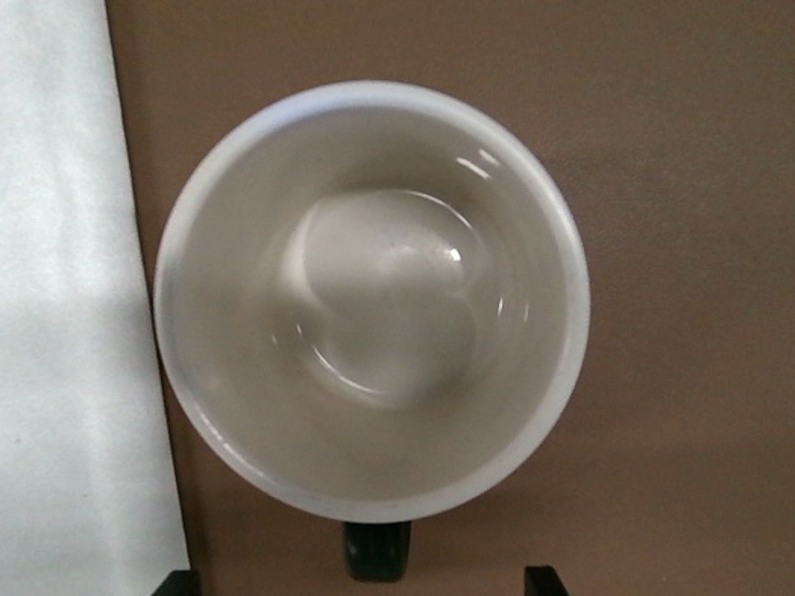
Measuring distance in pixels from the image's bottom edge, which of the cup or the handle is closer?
The handle

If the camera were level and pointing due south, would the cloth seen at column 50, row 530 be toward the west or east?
East

